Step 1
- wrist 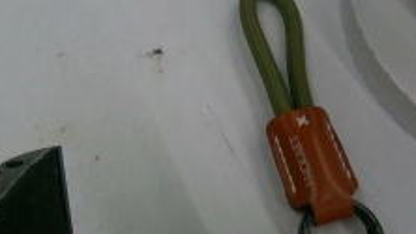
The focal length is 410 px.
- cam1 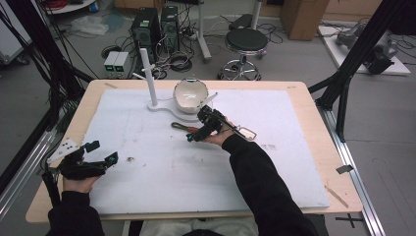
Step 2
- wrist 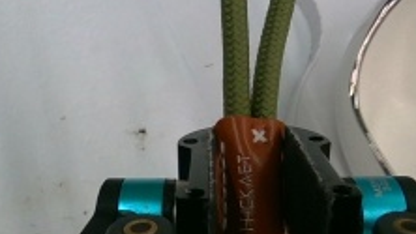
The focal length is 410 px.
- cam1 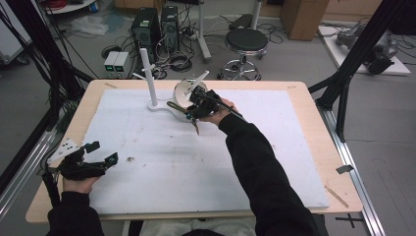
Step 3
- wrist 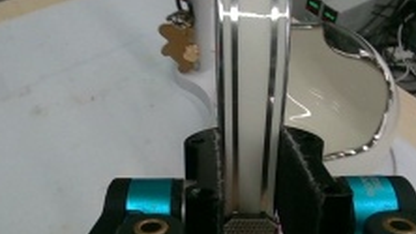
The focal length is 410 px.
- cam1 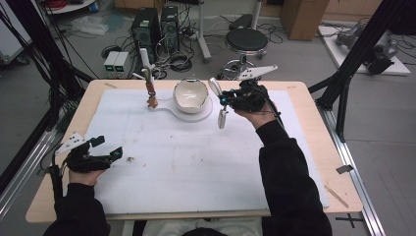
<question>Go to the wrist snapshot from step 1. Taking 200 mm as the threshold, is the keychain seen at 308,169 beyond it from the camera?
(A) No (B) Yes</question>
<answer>(A)</answer>
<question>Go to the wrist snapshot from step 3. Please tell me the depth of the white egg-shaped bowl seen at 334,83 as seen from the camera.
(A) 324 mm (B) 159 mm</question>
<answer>(A)</answer>
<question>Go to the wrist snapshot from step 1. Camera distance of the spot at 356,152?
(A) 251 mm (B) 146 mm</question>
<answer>(B)</answer>
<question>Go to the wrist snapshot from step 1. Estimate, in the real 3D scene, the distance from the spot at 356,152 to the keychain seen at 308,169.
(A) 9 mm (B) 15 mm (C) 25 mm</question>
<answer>(C)</answer>
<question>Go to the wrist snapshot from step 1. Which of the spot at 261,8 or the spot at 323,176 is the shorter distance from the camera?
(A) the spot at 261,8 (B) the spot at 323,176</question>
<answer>(B)</answer>
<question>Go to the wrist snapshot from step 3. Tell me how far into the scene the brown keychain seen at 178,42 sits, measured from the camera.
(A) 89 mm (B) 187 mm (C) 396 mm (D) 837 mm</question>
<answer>(C)</answer>
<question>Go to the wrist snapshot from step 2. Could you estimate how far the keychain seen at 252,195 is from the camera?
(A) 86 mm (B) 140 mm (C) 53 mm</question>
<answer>(A)</answer>
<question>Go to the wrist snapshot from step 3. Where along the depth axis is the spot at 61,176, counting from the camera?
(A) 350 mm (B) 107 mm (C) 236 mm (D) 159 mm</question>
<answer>(A)</answer>
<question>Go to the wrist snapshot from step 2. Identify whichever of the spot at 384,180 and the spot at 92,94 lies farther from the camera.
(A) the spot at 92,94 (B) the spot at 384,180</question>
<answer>(A)</answer>
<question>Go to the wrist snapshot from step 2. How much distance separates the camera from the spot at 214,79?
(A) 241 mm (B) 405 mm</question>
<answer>(A)</answer>
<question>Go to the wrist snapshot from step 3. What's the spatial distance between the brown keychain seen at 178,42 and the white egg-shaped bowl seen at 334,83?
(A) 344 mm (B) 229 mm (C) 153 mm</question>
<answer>(C)</answer>
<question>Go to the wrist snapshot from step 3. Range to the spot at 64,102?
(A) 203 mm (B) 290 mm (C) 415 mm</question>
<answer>(C)</answer>
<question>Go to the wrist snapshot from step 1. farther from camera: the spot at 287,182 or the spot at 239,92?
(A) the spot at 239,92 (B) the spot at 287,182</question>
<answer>(A)</answer>
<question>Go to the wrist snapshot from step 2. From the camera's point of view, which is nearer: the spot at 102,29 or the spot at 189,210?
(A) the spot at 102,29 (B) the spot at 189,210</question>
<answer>(B)</answer>
